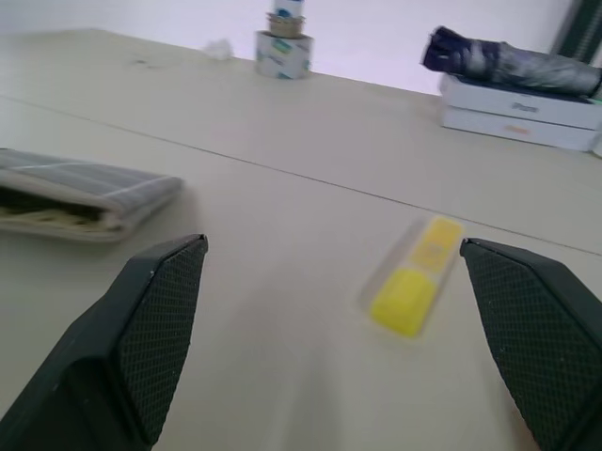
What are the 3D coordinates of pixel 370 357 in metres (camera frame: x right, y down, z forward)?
(0.032, 0.059, 0.165)

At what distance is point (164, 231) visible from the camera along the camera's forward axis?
22.4 centimetres

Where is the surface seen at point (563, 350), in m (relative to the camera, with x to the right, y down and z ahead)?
(0.046, 0.022, 0.064)

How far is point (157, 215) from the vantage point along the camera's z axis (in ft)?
0.788

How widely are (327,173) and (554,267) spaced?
10.44 inches

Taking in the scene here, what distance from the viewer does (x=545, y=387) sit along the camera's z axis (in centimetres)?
6.9

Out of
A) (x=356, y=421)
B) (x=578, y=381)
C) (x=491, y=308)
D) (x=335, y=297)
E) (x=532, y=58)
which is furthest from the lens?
(x=532, y=58)

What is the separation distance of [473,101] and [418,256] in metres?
0.310

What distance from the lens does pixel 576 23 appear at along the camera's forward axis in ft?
2.139

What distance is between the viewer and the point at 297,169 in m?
0.332

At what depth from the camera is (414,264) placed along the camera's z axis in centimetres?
22.1

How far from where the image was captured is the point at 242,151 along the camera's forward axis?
1.150 feet

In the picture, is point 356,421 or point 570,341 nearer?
point 570,341

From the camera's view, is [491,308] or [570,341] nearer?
[570,341]

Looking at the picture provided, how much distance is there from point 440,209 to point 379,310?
0.141m

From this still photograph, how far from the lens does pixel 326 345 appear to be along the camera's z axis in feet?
0.551

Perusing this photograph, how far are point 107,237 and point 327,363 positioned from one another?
12.8 cm

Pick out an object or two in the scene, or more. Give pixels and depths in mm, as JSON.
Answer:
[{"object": "highlighter", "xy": [415, 281], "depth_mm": 203}]
